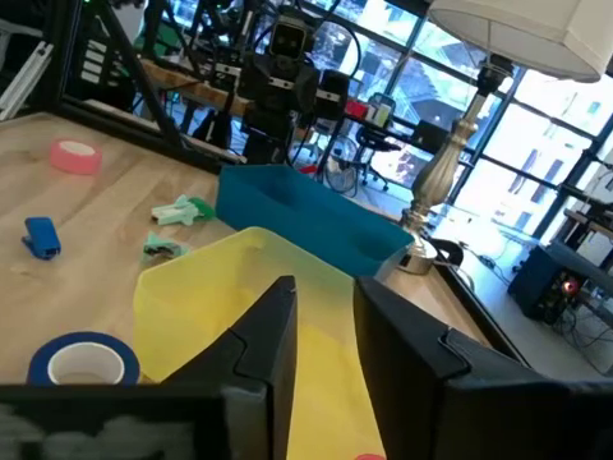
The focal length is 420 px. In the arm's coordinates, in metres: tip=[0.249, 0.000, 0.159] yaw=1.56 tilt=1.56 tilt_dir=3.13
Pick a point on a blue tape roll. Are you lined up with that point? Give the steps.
Blue tape roll: pixel (73, 344)
Going straight down, the gripper lands: below the picture
Offset right in the picture: about -0.105 m
Offset up in the picture: about 0.121 m
Picture right, in the arm's axes = (cos(yaw), sin(yaw)) = (cos(1.56), sin(1.56)) = (0.011, 1.000)
Picture up, in the arm's axes = (-sin(yaw), cos(yaw)) = (-1.000, 0.011)
Move = offset right * picture right + offset up * picture up = -0.105 * (0.011, 1.000) + 0.121 * (-1.000, 0.011) = (-0.122, -0.104) m
Goal = tip + move = (0.249, 0.000) + (-0.122, -0.104) = (0.127, -0.104) m
Distance to move = sqrt((-0.122)^2 + (-0.104)^2) = 0.160 m
Lined up (within 0.02 m)? 0.160 >= 0.02, so no
